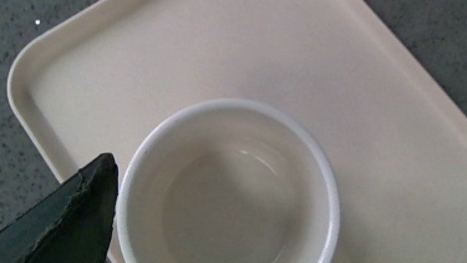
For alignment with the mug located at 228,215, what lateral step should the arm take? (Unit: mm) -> My estimate is 40mm to the left.
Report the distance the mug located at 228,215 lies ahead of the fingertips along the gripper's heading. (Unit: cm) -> Roughly 12.7cm.
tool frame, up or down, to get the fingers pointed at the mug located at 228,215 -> Move down.
